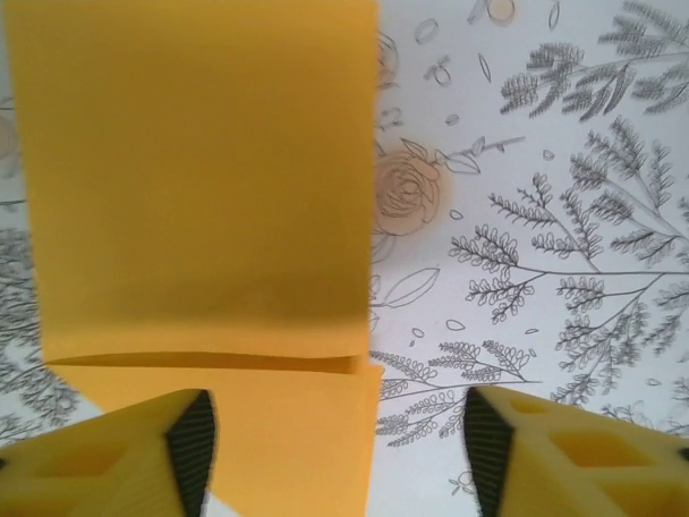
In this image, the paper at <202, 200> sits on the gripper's left.
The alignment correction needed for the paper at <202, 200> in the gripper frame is 1.5 in to the left and 1.2 in up.
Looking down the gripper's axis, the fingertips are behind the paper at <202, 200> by 1.8 in.
